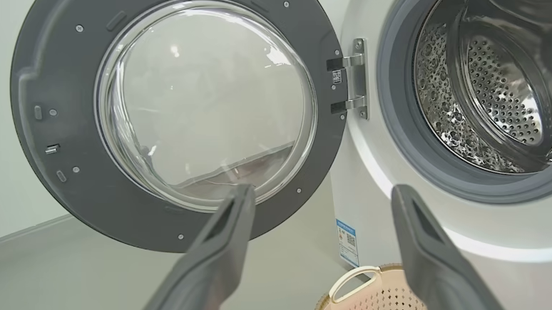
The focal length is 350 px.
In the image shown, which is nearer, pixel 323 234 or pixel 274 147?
pixel 274 147

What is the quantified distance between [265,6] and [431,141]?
307 millimetres

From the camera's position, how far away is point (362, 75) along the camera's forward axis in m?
0.568

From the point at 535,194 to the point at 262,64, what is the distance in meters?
0.395

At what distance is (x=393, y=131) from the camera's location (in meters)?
0.543

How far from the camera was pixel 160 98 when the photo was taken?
47.8 cm

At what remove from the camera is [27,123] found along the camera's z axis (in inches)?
16.35

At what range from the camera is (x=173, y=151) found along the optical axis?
49.4cm

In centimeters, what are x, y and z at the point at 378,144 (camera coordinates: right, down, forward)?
(17.2, -1.8, 57.9)

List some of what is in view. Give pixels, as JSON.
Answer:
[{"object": "steel drum", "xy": [496, 70]}]

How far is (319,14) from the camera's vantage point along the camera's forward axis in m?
0.551

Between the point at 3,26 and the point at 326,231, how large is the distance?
100.7 cm

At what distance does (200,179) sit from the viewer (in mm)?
511

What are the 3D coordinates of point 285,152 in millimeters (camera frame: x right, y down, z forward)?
(16, -4, 555)

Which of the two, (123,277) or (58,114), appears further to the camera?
(123,277)

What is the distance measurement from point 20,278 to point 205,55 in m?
0.885

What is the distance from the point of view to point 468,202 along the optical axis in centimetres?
46.1

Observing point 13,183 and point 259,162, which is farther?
point 13,183
